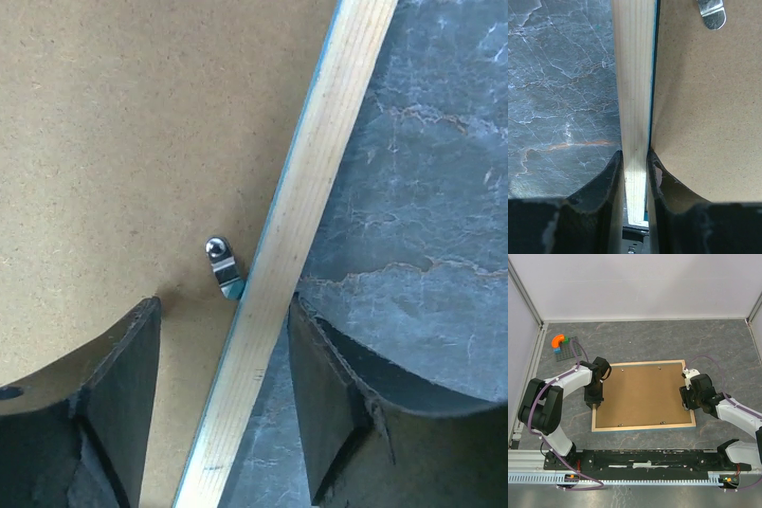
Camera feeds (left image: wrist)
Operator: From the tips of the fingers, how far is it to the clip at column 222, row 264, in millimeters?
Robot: 15 millimetres.
